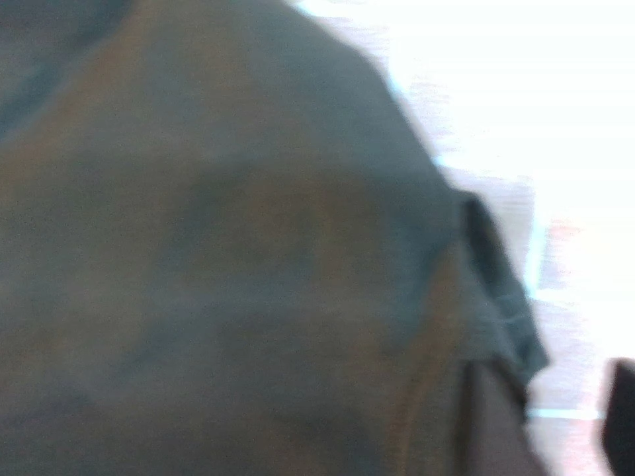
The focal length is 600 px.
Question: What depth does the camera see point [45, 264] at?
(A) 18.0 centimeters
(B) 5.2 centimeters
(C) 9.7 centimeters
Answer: (A) 18.0 centimeters

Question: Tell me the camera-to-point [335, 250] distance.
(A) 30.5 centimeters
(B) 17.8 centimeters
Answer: (B) 17.8 centimeters

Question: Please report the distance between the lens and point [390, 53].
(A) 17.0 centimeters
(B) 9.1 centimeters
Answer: (A) 17.0 centimeters

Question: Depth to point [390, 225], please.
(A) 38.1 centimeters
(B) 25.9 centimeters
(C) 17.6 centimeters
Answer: (C) 17.6 centimeters

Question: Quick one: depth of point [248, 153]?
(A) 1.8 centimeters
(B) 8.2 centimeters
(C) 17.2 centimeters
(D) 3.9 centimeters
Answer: (C) 17.2 centimeters

